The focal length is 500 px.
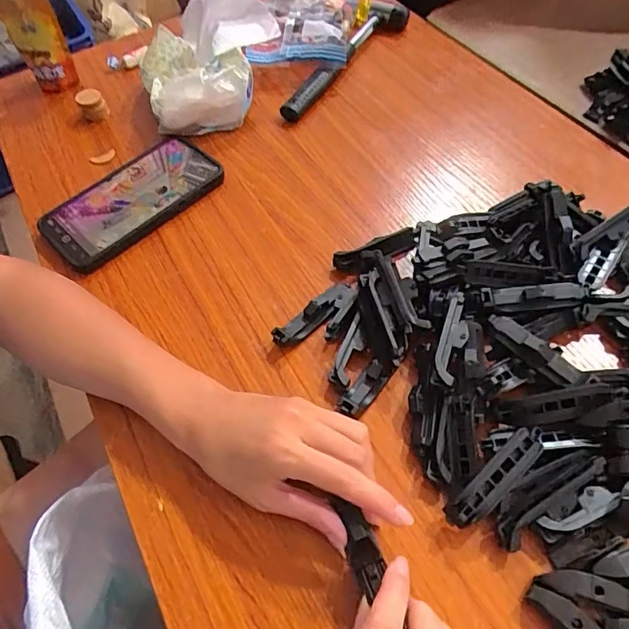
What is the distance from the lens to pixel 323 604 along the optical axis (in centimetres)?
28.2

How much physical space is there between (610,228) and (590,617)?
0.840ft

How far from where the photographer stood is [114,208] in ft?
1.495

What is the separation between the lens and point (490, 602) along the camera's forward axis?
0.276 metres

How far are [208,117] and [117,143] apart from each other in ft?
0.345

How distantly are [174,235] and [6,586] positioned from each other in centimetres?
34.7

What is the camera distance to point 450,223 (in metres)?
0.399

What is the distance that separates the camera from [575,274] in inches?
14.20

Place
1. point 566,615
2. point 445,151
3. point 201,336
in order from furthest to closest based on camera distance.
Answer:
point 445,151 → point 201,336 → point 566,615

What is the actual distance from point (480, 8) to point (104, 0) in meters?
1.396

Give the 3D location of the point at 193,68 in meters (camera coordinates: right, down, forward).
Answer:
(-0.119, -0.242, 0.490)

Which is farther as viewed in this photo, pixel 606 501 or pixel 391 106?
pixel 391 106

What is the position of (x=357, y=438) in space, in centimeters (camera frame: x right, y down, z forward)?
(2.5, 7.2, 29.0)

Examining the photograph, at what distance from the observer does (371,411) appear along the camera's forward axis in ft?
1.133

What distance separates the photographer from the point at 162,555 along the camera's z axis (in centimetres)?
30.2

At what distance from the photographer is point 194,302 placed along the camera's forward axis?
0.407 m

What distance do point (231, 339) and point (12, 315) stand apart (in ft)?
0.490

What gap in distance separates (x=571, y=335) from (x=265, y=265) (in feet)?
0.799

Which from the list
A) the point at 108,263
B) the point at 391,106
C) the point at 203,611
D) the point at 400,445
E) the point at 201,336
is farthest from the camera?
the point at 391,106

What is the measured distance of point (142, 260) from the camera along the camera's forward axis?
0.432 meters

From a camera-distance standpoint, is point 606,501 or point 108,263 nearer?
point 606,501

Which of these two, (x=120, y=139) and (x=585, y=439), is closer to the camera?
(x=585, y=439)

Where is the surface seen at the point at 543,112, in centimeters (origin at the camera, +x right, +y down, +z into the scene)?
(23.6, -20.9, 51.4)
